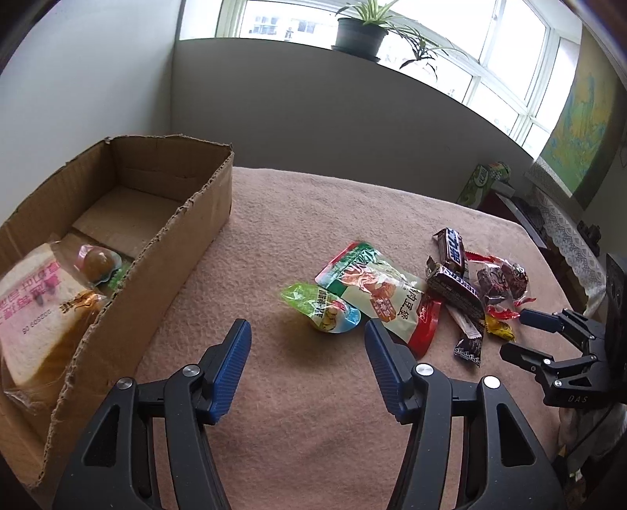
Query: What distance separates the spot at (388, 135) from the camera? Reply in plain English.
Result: The estimated depth of the spot at (388, 135) from the camera is 65.7 centimetres.
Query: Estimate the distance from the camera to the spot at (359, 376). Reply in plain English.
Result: In camera coordinates, the spot at (359, 376) has a depth of 13.4 centimetres.
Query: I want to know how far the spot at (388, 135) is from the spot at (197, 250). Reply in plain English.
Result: The Euclidean distance from the spot at (388, 135) to the spot at (197, 250) measures 71.3 centimetres.
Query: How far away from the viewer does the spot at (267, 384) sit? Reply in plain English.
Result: Measured from the camera, the spot at (267, 384) is 12.0 centimetres away.
